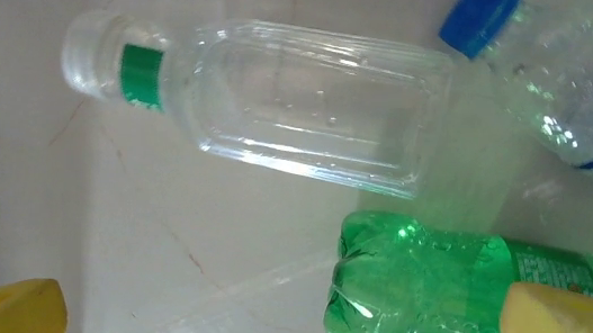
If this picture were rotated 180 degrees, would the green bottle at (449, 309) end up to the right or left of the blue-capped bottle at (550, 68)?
Right.

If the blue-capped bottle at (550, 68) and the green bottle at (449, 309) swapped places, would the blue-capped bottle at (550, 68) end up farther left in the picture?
Yes.

